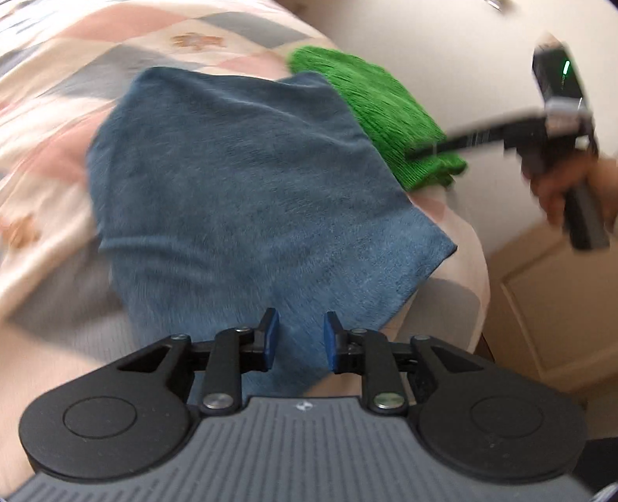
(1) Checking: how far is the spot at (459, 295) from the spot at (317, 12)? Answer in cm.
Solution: 189.7
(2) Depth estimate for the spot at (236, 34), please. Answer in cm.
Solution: 35.9
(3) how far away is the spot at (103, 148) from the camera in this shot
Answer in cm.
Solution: 15.4
